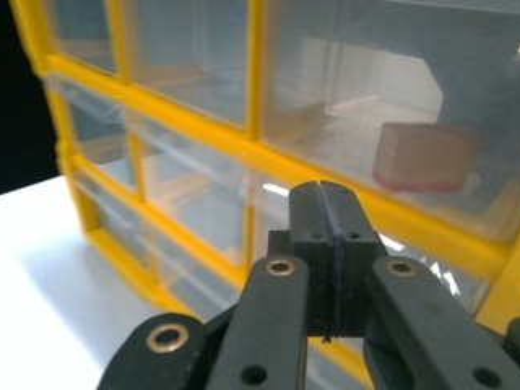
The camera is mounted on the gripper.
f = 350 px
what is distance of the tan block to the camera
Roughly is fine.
0.12 m

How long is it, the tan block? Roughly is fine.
0.03 m

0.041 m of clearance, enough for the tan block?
yes

